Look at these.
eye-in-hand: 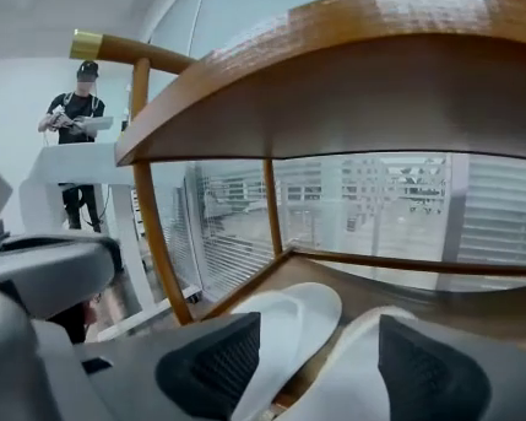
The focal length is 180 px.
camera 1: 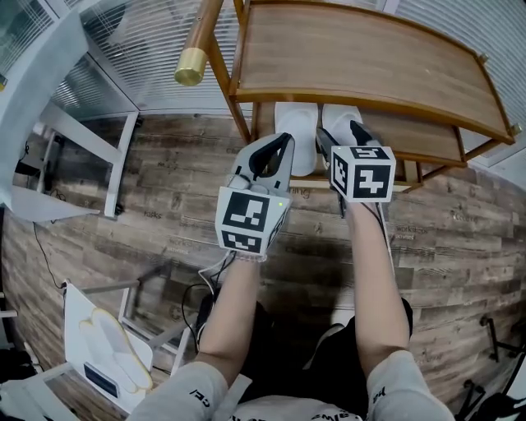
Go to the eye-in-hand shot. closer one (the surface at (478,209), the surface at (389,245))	The surface at (478,209).
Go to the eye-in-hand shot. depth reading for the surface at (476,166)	19.8cm.
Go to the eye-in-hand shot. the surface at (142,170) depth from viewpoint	19.4cm.
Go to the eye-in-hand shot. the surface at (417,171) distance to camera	28.6cm.
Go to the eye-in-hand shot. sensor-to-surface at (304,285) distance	29.3cm.
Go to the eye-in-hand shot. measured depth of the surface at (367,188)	37.1cm.
